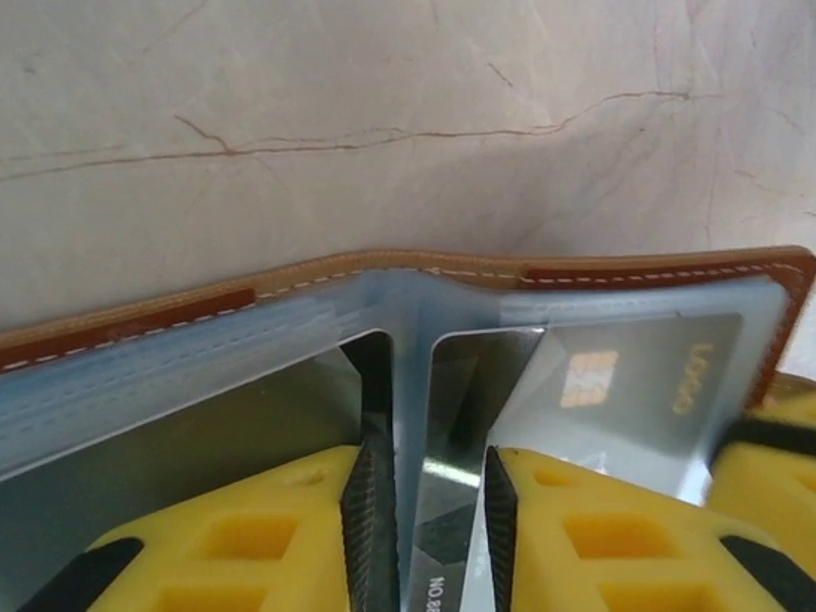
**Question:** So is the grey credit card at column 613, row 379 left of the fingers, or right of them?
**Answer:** Right for the grey credit card at column 613, row 379.

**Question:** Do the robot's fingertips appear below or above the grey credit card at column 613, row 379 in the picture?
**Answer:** The robot's fingertips appear below the grey credit card at column 613, row 379 in the picture.

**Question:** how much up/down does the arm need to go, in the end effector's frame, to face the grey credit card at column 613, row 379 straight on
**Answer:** Moving 0.012 metres up aligns it.

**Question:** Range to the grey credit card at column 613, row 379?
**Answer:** The camera is 0.096 metres from the grey credit card at column 613, row 379.

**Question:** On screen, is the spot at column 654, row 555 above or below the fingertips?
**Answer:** In the camera image, the spot at column 654, row 555 is below the fingertips.

